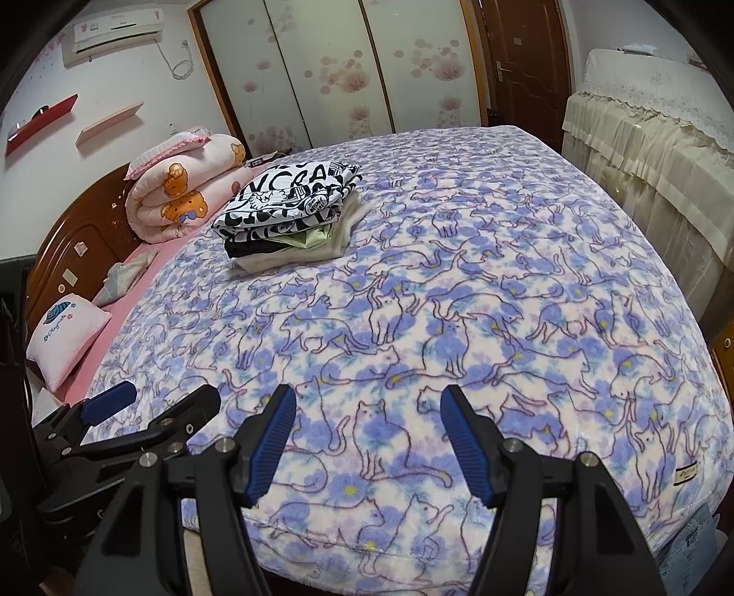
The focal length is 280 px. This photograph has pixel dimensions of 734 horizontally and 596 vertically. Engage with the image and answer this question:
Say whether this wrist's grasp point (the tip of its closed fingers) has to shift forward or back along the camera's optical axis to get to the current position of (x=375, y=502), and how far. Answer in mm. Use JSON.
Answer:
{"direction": "forward", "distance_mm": 127}

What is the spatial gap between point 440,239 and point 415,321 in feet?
0.689

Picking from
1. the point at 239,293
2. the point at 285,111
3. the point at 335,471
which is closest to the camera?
the point at 335,471

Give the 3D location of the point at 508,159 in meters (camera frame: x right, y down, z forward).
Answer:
(0.487, -0.546, 0.782)

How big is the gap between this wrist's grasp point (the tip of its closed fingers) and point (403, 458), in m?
0.202

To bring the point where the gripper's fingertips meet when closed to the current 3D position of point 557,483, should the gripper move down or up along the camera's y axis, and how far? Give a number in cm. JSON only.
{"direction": "down", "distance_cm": 1.8}

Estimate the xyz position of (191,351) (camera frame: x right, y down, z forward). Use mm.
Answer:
(-355, 71, 481)

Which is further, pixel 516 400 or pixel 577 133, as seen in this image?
pixel 577 133

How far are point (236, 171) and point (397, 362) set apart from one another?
4.681ft

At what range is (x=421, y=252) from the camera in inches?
20.66

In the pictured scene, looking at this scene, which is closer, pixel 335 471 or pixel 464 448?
pixel 464 448

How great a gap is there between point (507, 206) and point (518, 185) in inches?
5.29

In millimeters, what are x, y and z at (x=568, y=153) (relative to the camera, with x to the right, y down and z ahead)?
(1310, -1063, 1257)

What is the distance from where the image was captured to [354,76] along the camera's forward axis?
59.16 inches

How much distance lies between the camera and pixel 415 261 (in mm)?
515

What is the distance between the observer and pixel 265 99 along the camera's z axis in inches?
66.20

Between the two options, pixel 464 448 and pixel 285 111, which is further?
pixel 285 111

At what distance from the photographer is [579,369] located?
297 mm

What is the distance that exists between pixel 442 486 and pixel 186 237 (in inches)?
49.94

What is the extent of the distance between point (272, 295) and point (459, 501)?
485 mm

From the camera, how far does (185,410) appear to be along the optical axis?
4.45 inches

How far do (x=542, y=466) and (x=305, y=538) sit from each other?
0.971 ft

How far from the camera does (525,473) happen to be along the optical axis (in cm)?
6.7

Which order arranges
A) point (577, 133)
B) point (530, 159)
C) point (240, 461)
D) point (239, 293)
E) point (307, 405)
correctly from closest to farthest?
point (240, 461) < point (307, 405) < point (239, 293) < point (530, 159) < point (577, 133)

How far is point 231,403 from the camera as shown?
386 millimetres

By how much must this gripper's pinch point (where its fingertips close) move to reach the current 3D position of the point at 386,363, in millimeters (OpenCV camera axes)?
(23, 28, 247)

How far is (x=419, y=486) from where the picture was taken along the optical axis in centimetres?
26.0
